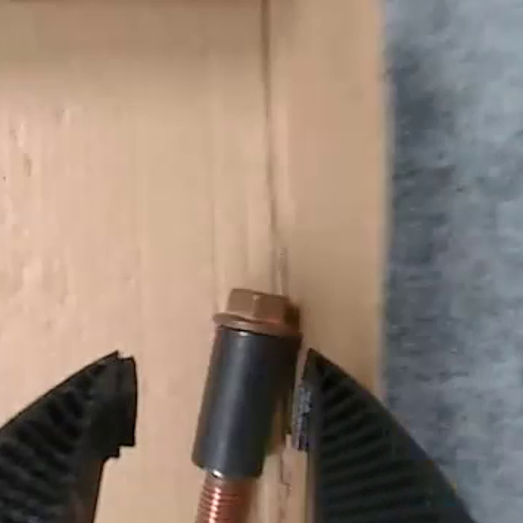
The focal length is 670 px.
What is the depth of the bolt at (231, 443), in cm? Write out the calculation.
Physical span ≈ 1.8 cm
Edge pixels: (194, 437), (266, 449)
Span in pixels = √((266 − 194)² + (449 − 437)²) = 73 px
Depth = focal length × physical span ÷ span in pixels = 670 × 1.8 ÷ 73 = 16.5 cm
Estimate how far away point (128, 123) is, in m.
0.173
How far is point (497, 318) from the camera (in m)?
0.166
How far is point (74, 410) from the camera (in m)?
0.115
